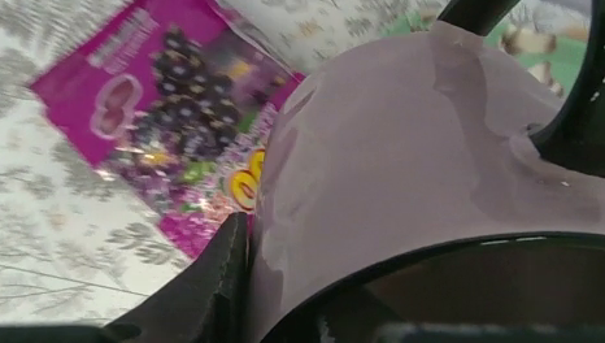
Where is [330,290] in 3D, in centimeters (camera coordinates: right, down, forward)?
(0.4, 1.9, 8.9)

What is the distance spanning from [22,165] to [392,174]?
1.173ft

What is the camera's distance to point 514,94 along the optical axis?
11.7 cm

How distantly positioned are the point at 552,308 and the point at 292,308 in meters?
0.078

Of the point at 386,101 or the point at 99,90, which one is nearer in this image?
the point at 386,101

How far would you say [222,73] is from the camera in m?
0.322

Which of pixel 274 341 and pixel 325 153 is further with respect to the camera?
pixel 325 153

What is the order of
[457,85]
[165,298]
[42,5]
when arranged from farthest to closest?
[42,5], [457,85], [165,298]

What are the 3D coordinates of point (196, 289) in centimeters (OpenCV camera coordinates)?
(-1.8, 2.0, 9.3)

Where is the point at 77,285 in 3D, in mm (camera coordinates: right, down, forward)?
(-158, 80, 385)

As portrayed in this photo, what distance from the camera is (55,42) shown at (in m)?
0.396

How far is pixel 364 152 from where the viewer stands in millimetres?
114

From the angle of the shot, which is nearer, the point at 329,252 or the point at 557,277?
the point at 329,252

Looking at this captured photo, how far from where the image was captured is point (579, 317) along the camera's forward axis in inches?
5.41

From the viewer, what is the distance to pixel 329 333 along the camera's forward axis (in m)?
0.075

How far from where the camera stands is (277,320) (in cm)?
9.6

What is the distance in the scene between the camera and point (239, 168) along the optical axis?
1.045 ft

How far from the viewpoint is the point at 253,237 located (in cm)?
12.8

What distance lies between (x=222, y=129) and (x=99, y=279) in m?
0.154

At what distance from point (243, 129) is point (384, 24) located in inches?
5.79

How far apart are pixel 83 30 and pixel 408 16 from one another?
0.234 m

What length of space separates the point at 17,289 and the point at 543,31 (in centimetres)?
41.2

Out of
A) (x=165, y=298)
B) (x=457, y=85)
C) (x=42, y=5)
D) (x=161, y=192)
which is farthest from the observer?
(x=42, y=5)
